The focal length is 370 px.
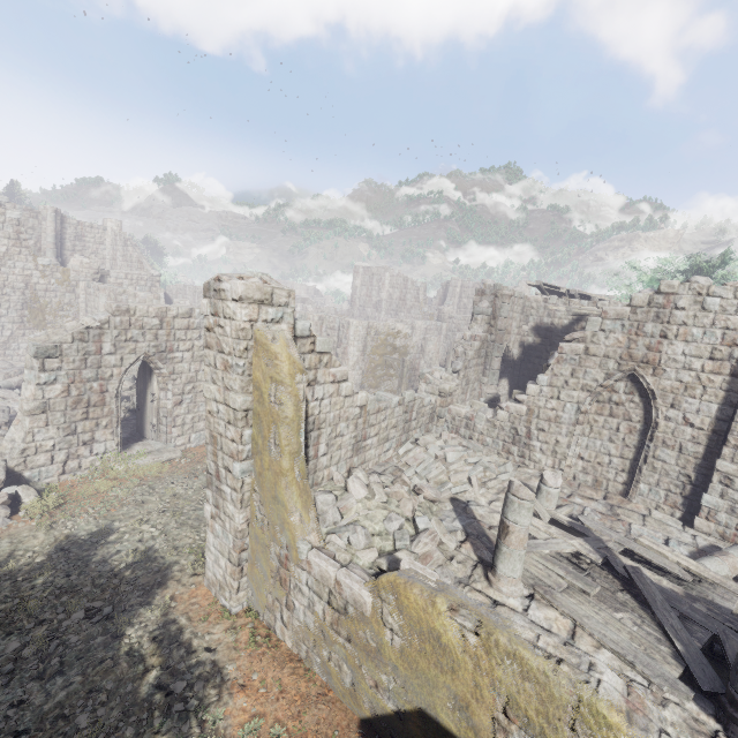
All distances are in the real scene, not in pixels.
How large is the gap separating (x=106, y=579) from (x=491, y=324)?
17.2 meters

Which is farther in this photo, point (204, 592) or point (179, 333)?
point (179, 333)

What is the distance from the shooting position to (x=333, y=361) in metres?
9.76

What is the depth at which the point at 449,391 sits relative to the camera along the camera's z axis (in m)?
15.3

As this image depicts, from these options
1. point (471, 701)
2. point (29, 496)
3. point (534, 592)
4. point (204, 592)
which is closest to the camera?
point (471, 701)

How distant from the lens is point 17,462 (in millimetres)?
12094

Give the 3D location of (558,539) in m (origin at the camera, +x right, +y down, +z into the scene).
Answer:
(4.68, 4.20, 9.10)

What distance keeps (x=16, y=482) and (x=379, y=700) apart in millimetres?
13409

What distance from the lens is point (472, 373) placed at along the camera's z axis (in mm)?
17781

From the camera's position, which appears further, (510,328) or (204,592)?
(510,328)

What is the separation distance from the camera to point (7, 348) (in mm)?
26047

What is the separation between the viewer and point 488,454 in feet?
46.7

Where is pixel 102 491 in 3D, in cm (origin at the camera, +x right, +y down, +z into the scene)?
(-901, 415, 1246)

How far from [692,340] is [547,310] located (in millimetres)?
11735

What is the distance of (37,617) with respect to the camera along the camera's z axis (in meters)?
7.78

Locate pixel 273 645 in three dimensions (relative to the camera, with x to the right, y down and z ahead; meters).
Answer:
(-1.96, 5.68, 7.59)

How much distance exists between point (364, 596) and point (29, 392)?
42.9ft

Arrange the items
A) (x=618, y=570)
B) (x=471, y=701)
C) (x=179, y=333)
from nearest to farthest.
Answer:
1. (x=471, y=701)
2. (x=618, y=570)
3. (x=179, y=333)

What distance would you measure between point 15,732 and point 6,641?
2.13m

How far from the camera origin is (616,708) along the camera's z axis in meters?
4.08

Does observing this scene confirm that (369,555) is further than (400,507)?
No

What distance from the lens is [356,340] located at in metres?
24.4

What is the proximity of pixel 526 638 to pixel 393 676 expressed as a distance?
229cm
